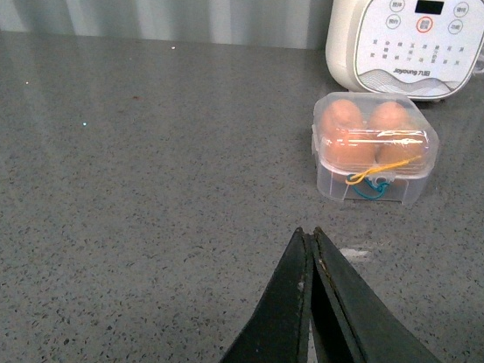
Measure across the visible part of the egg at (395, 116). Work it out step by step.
Physical size ≈ 3.4 cm
Edge pixels: (370, 116), (409, 116)
Size in pixels = 409 - 370 = 39 px
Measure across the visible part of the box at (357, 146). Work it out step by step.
Physical size ≈ 10.5 cm
Edge pixels: (311, 145), (436, 150)
Size in pixels = √((436 - 311)² + (150 - 145)²) = 125 px
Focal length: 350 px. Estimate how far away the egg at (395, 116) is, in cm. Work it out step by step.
Distance from the camera = focal length × physical size / size in pixels = 350 × 3.4 / 39 = 30.5 cm
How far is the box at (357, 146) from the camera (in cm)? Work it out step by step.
Distance from the camera = focal length × physical size / size in pixels = 350 × 10.5 / 125 = 29.4 cm
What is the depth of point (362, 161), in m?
0.288
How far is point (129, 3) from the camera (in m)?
0.688
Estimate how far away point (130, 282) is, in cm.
22.9
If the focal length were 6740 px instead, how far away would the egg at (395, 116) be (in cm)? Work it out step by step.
Distance from the camera = focal length × physical size / size in pixels = 6740 × 3.4 / 39 = 587.6 cm
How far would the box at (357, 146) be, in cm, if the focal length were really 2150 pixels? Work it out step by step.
Distance from the camera = focal length × physical size / size in pixels = 2150 × 10.5 / 125 = 180.6 cm
